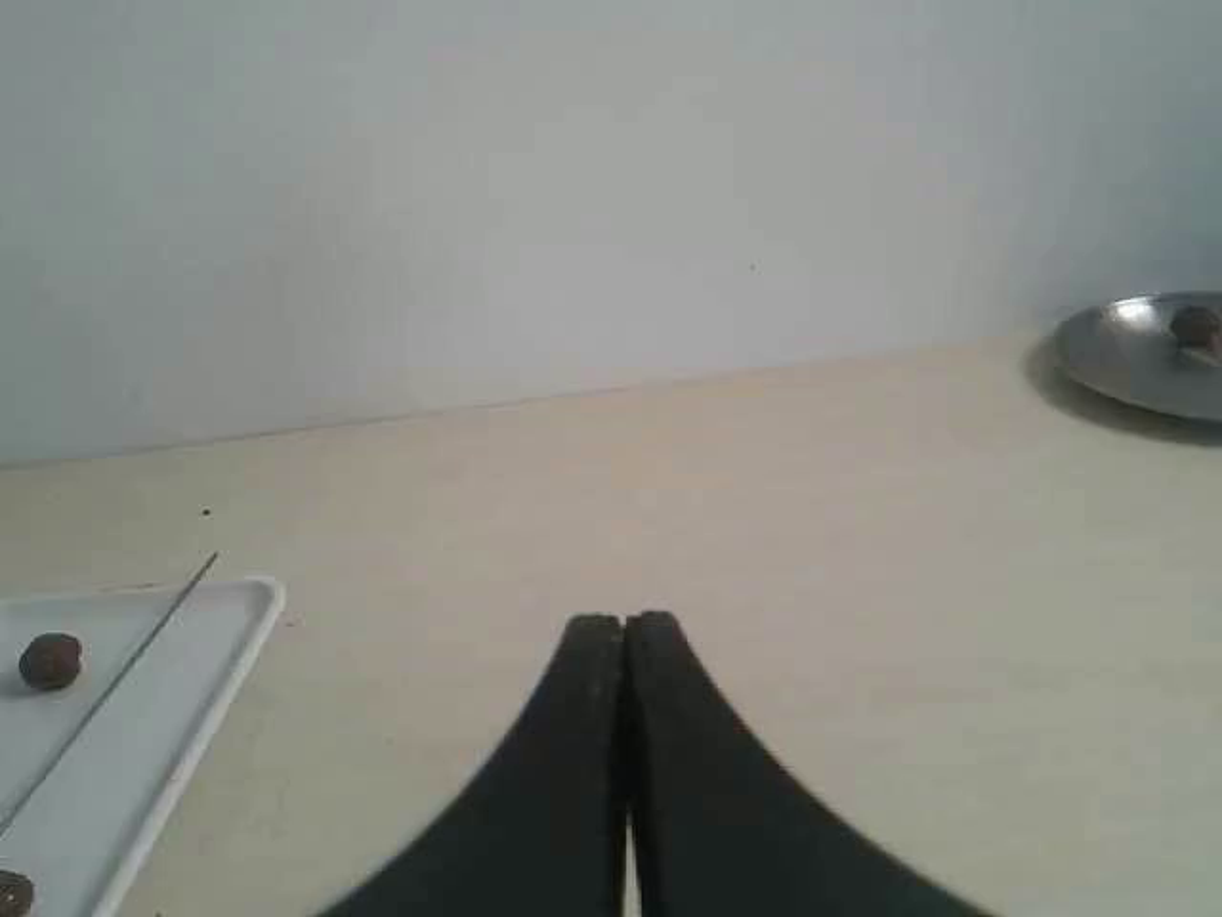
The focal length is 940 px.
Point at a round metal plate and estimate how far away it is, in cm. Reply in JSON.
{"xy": [1146, 354], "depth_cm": 60.7}
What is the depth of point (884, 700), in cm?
38.1
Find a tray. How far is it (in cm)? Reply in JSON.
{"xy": [174, 719], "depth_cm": 42.6}
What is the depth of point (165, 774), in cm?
39.7
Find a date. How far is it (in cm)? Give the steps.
Location: (48, 660)
Opposite edges: (51, 633), (51, 690)
Span in pixels = 690 - 633 = 57 px
Real span ≈ 2.7 cm
Distance from the camera = focal length × real span / span in pixels = 940 × 2.7 / 57 = 44.5 cm
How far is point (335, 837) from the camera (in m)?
0.359
